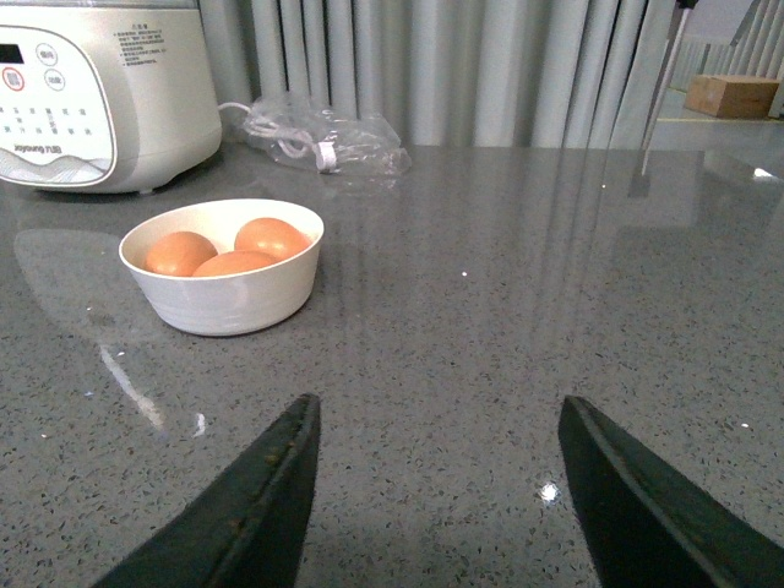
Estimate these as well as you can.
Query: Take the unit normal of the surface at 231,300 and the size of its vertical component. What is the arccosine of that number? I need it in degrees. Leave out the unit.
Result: 74
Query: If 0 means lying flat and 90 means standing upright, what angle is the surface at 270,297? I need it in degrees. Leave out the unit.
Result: 75
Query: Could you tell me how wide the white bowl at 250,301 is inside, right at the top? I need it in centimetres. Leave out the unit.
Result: 11.2
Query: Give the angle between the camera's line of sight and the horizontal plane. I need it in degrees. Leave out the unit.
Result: 30
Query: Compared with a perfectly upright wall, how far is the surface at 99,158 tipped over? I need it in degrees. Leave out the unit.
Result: 0
